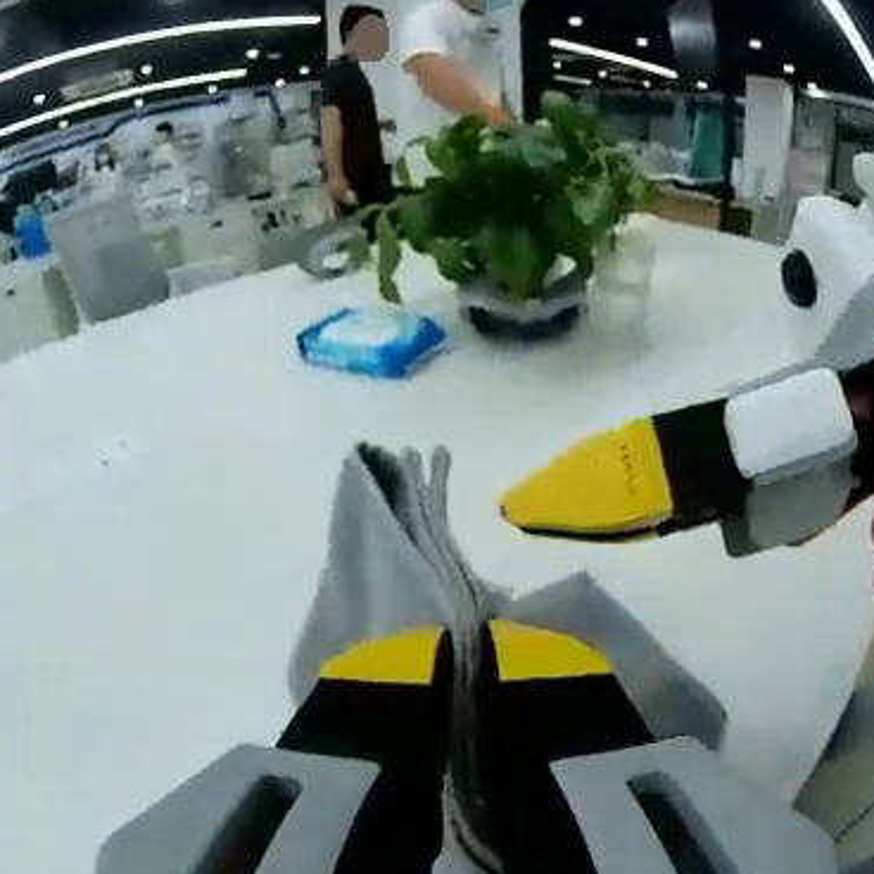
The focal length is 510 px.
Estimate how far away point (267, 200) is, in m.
2.523
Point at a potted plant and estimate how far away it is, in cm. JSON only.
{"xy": [516, 210], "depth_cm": 53.4}
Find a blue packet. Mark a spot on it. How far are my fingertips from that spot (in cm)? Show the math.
Where the fingertips would meet: pixel (443, 608), depth ≈ 12.4 cm
Blue packet: pixel (364, 340), depth ≈ 58.9 cm
Forward = object depth - fingertip depth = 58.9 - 12.4 = 46.5 cm
Right of the fingertips ≈ -10.3 cm
Down from the fingertips ≈ -13.6 cm
Total distance = √(forward² + right² + down²) = √(46.5² + (-10.3)² + (-13.6)²) = 49.5 cm
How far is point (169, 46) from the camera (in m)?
3.713
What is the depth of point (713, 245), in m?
1.219
